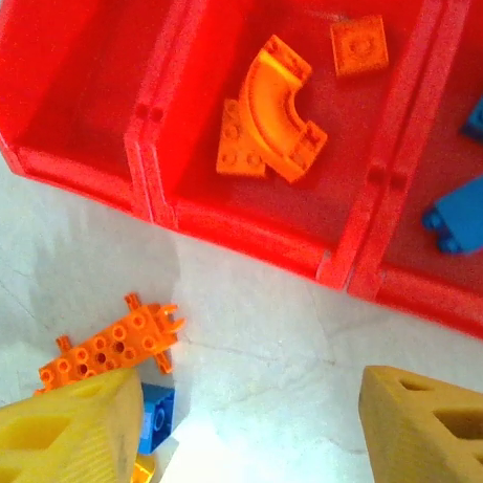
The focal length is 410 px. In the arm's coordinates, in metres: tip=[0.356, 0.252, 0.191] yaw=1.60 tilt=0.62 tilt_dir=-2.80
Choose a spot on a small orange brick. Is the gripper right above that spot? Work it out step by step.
Small orange brick: pixel (358, 40)
Where the gripper would land: (307, 324)
Gap right in the image ~ 0.037 m
Gap up in the image ~ 0.174 m
Image right, in the arm's axes = (cos(yaw), sin(yaw)) = (cos(1.60), sin(1.60)) = (-0.029, 1.000)
Image up, in the arm's axes = (-sin(yaw), cos(yaw)) = (-1.000, -0.029)
Move = gap right * image right + gap up * image up = 0.037 * (-0.029, 1.000) + 0.174 * (-1.000, -0.029) = (-0.175, 0.032) m
Target = tip + move = (0.356, 0.252) + (-0.175, 0.032) = (0.181, 0.284) m
Length of the move = sqrt((-0.175)**2 + 0.032**2) = 0.178 m
Lined up (within 0.02 m)? 0.178 >= 0.02, so no
